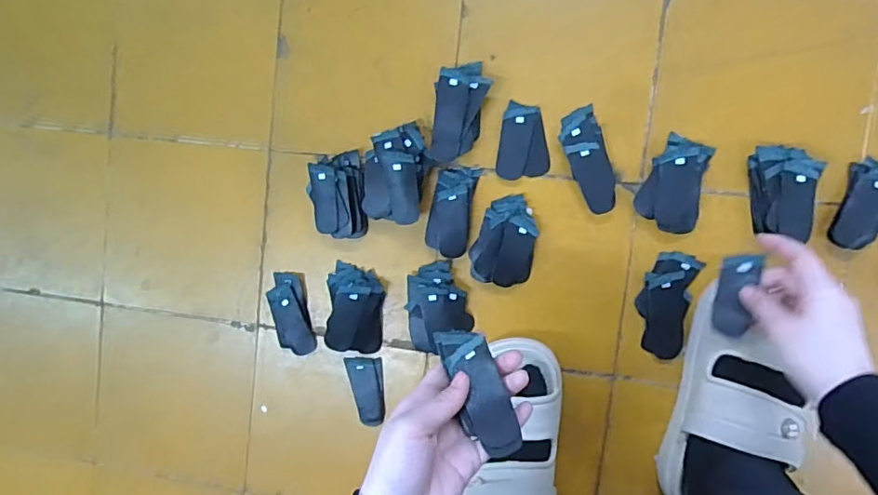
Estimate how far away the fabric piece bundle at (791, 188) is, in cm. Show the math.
Edge pixels: (786, 145), (786, 236)
True span ≈ 8.6 cm
Apparent span = 236 - 145 = 91 px
Focal length ≈ 530 px
Distance from the camera = focal length · true span / apparent span = 530 · 8.6 / 91 = 50.1 cm
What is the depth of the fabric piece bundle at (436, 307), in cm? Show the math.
Edge pixels: (434, 261), (433, 353)
True span ≈ 9.9 cm
Apparent span = √((434 - 433)² + (353 - 261)²) = 92 px
Distance from the camera = focal length · true span / apparent span = 530 · 9.9 / 92 = 57.0 cm
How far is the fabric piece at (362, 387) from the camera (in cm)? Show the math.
Edge pixels: (363, 357), (368, 426)
True span ≈ 7.9 cm
Apparent span = √((368 - 363)² + (426 - 357)²) = 69 px
Distance from the camera = focal length · true span / apparent span = 530 · 7.9 / 69 = 60.7 cm
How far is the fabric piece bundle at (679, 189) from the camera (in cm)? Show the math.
Edge pixels: (693, 141), (660, 230)
True span ≈ 9.4 cm
Apparent span = √((693 - 660)² + (230 - 141)²) = 95 px
Distance from the camera = focal length · true span / apparent span = 530 · 9.4 / 95 = 52.4 cm
